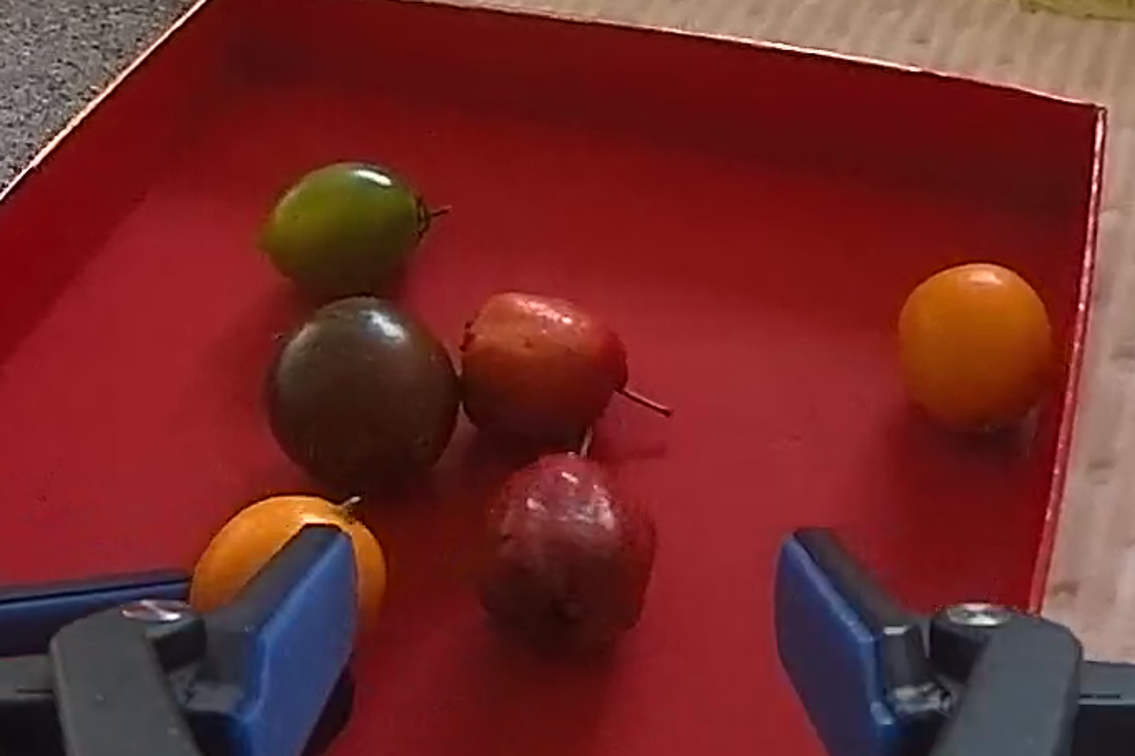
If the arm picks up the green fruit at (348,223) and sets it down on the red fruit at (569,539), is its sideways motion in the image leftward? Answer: No
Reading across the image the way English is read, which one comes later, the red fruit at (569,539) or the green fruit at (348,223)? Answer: The red fruit
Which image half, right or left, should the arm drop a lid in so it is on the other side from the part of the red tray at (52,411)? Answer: Right
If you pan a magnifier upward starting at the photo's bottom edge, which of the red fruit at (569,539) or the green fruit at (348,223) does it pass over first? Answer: The red fruit
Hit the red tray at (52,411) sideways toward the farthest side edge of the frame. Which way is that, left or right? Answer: Right
